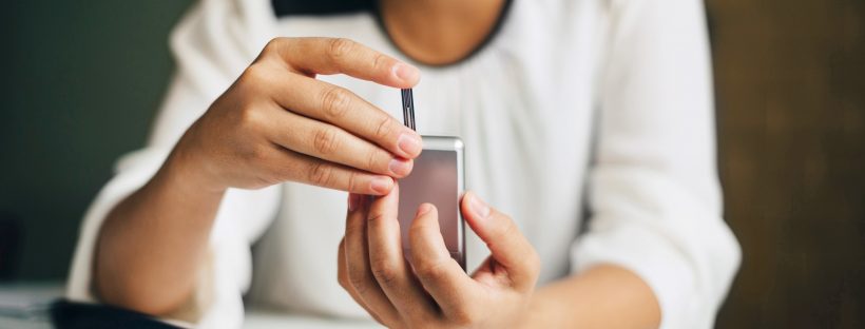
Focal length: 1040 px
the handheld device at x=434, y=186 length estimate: 113mm
